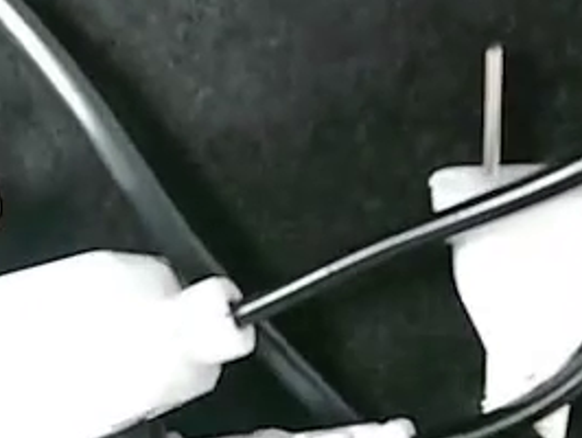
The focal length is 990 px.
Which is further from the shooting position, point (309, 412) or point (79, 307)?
point (309, 412)

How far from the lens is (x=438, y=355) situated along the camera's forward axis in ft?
0.418

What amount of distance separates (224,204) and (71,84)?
2.4cm

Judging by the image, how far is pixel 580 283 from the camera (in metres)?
0.120

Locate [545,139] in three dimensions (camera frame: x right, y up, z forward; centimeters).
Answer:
(2.9, 0.9, 11.8)

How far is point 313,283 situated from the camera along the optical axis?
11.8cm

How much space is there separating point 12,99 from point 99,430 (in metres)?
0.043

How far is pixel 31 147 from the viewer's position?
0.127m

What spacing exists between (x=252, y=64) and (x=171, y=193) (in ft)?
0.063

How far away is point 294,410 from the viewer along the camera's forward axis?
5.25 inches

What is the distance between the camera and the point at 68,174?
5.00 inches

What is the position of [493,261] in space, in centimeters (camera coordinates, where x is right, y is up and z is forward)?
(2.4, -0.5, 12.0)

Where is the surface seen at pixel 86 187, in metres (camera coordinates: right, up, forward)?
(-0.026, 0.004, 0.127)

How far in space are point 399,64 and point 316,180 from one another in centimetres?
1.7

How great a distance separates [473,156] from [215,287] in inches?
1.34

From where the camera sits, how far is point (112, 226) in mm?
128

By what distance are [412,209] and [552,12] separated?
0.088ft

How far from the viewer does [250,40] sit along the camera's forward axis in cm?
11.9

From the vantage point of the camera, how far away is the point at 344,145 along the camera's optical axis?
0.121 metres
